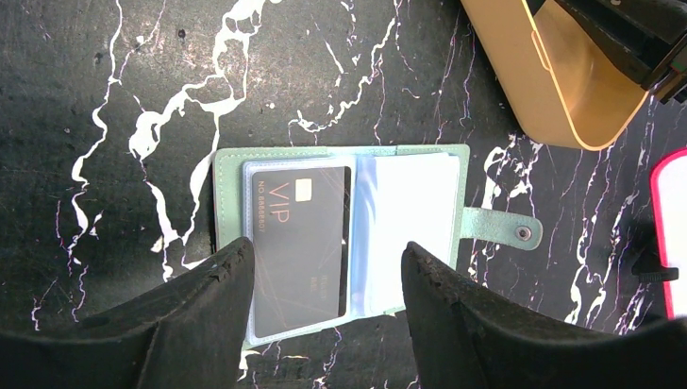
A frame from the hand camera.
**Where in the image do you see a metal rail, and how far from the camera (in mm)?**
No metal rail in view, so I can't say.

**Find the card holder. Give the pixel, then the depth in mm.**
<227, 187>, 187mm

